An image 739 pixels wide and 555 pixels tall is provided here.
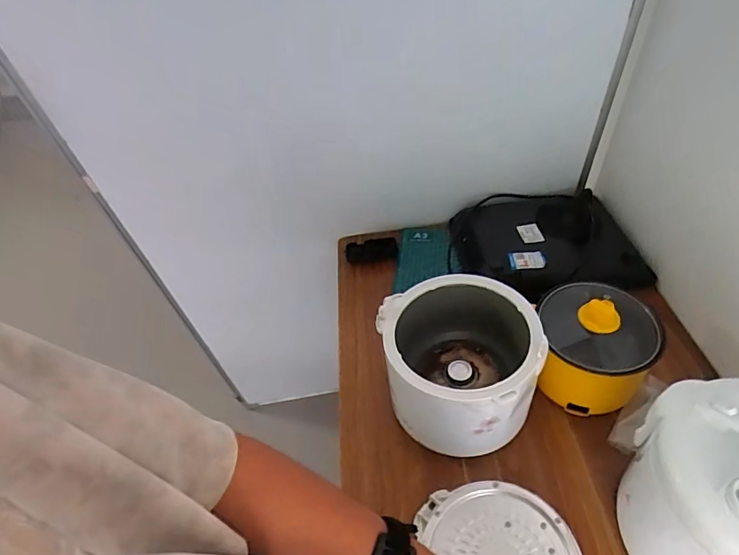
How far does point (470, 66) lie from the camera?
0.583 m

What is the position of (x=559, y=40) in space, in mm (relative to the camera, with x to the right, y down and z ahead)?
(270, -335, 637)

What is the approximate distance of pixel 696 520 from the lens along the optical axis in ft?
1.292

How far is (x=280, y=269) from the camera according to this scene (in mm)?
1357

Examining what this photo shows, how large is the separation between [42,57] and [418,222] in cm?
86.8

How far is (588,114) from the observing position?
0.846 metres

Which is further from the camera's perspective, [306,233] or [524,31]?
[306,233]

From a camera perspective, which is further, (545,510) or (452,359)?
(452,359)

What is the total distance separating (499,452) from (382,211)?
67.8 cm

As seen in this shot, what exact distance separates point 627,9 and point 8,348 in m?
0.873

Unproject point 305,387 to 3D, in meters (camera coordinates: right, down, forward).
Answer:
(-0.209, 0.369, 1.575)

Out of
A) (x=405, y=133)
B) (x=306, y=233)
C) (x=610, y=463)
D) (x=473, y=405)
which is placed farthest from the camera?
(x=306, y=233)

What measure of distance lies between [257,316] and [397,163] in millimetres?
733

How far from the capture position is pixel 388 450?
0.666 m

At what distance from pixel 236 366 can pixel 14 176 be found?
81.0cm

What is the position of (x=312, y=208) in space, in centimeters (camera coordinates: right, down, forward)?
(-13.8, -17.1, 115.7)

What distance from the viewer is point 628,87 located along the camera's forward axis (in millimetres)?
829

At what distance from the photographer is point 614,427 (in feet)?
2.083

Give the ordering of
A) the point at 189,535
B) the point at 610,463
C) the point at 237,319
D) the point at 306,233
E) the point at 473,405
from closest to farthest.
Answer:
the point at 189,535 → the point at 473,405 → the point at 610,463 → the point at 306,233 → the point at 237,319

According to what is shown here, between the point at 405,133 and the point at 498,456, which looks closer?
the point at 498,456

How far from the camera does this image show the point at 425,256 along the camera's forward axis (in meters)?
0.946

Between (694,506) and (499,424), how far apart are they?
21.6 cm

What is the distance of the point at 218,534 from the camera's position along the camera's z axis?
1.071ft
